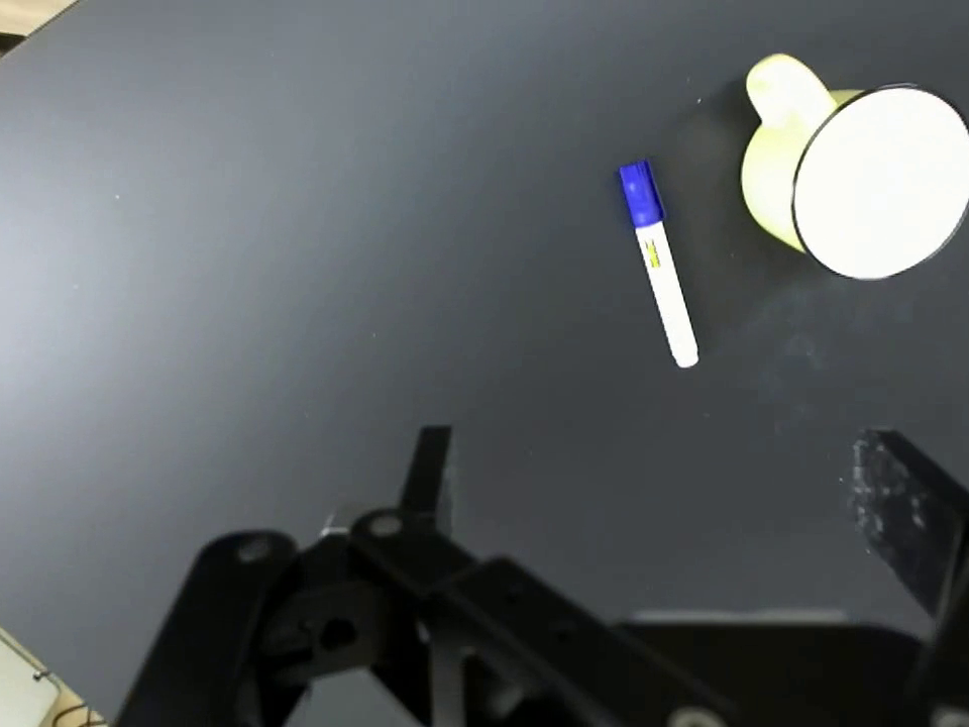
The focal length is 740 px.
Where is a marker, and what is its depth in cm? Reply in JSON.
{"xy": [634, 175], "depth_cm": 42.6}
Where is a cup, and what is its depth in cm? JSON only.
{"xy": [859, 173], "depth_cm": 35.9}
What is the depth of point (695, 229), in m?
0.454
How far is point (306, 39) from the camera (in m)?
0.397
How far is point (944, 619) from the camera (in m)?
0.089
